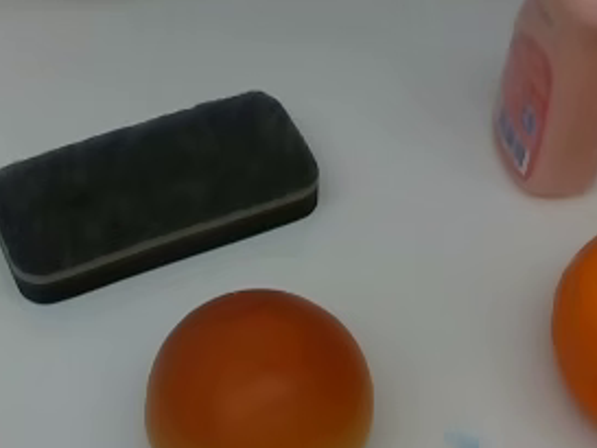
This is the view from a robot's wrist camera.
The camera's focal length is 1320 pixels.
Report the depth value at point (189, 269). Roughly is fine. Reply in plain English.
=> The estimated depth of point (189, 269) from the camera is 419 mm.
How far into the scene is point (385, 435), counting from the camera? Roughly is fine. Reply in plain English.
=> From where the picture was taken, point (385, 435) is about 384 mm away.
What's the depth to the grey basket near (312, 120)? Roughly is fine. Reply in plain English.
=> I'd need a view that shows the grey basket, and this one doesn't.
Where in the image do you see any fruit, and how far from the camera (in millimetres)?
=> (256, 401), 337 mm
